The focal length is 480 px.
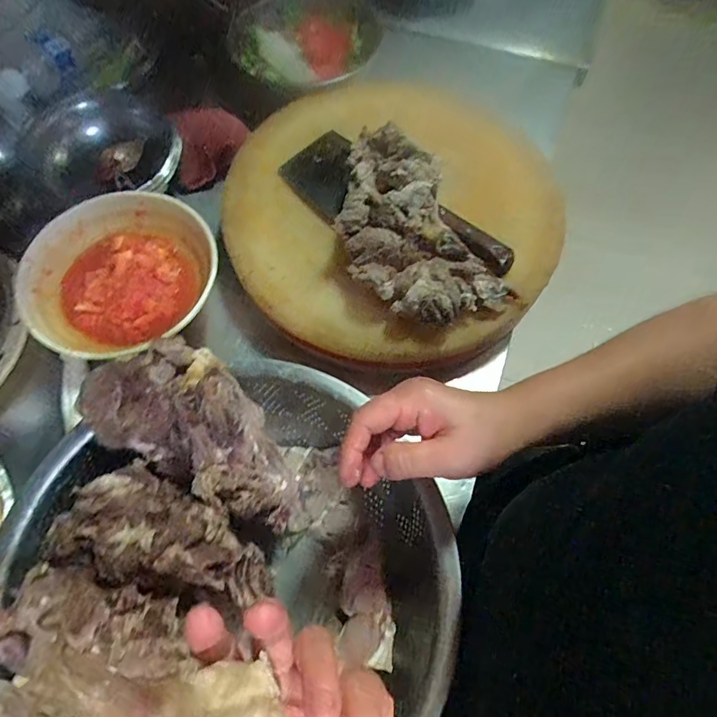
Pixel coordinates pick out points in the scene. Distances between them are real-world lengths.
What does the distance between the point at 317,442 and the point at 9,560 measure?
28.1 centimetres

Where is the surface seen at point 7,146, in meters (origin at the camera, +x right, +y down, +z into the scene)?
(-0.462, -0.280, 0.634)

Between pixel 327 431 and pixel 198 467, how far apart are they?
165 millimetres

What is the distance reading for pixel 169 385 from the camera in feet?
1.257

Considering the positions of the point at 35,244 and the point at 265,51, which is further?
the point at 265,51

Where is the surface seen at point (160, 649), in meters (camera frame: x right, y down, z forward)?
(-0.131, 0.193, 0.319)

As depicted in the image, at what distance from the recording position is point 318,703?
0.674ft

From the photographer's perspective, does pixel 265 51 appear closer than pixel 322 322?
No

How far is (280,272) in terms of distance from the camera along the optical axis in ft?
1.803

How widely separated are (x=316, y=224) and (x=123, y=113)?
0.328 meters

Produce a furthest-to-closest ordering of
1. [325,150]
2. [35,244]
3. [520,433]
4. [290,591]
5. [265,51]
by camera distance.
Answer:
[265,51]
[325,150]
[35,244]
[290,591]
[520,433]

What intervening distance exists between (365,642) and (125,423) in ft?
0.898

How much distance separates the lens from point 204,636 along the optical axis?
8.76 inches

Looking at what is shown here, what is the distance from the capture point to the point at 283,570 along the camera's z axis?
1.584 feet

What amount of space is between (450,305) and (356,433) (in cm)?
21.1

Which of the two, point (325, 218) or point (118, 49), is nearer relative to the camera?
point (325, 218)

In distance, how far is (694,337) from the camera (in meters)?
0.354

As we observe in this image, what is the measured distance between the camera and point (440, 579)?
395 millimetres

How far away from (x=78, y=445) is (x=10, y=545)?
9.2cm

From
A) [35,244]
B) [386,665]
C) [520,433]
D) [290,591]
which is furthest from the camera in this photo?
[35,244]

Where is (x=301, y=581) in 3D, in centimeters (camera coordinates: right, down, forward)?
(-5.6, 22.1, 47.6)

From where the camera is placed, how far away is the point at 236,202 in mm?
573

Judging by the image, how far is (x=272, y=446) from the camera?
38.4cm
